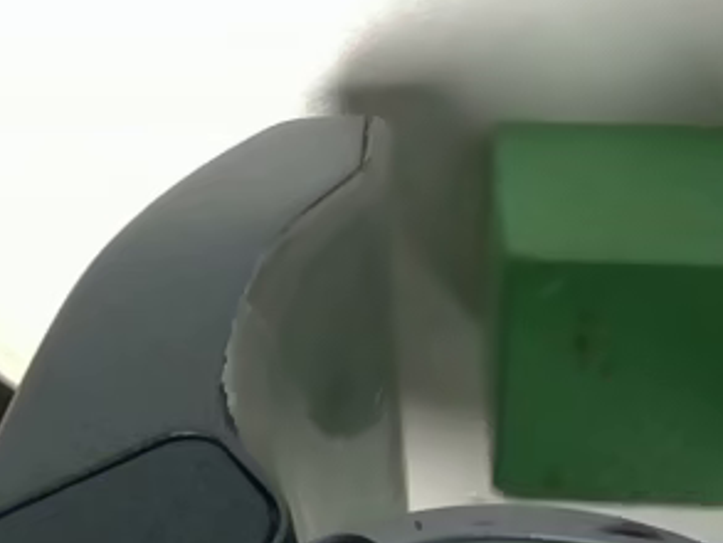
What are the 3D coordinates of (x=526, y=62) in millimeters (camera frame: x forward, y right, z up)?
(143, 25, 31)

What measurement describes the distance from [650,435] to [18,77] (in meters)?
0.108

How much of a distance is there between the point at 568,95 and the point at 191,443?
0.093 meters

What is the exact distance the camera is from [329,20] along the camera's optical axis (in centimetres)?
14.1

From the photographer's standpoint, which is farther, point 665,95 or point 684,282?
point 665,95

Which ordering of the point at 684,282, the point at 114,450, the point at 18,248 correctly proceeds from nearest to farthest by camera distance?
the point at 114,450 → the point at 684,282 → the point at 18,248

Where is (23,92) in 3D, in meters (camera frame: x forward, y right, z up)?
(0.151, -0.053, 0.028)

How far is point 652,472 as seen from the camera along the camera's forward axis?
13.0 cm

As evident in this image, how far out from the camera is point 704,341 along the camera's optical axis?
11.8cm

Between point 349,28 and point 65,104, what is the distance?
4.7 centimetres

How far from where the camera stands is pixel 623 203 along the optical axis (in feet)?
0.412

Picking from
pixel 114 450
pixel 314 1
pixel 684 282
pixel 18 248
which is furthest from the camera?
pixel 18 248

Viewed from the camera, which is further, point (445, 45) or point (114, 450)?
point (445, 45)

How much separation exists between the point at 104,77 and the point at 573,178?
2.88 inches

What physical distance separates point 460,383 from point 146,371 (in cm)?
10.3

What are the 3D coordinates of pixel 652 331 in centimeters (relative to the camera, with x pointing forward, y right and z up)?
(11.8, 3.6, -0.7)

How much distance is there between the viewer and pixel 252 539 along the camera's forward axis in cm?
6.7

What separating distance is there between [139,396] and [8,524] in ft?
0.045

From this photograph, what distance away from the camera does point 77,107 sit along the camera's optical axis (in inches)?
5.99

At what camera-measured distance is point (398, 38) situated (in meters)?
0.142

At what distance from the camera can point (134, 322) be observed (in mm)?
86

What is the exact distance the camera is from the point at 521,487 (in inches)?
5.22

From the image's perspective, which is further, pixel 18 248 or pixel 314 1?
pixel 18 248
